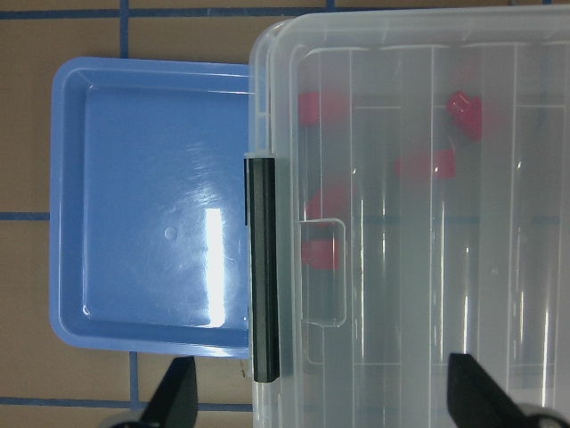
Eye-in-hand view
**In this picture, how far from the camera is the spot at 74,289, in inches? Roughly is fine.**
19 inches, roughly.

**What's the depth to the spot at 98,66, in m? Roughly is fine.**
I'd estimate 0.46 metres.

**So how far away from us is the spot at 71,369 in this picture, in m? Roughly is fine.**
That's 0.51 metres.

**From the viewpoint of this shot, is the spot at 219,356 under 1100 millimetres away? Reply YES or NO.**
YES

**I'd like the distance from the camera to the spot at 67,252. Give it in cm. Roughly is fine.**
It's 48 centimetres away.

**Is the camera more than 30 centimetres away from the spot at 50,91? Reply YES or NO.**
YES

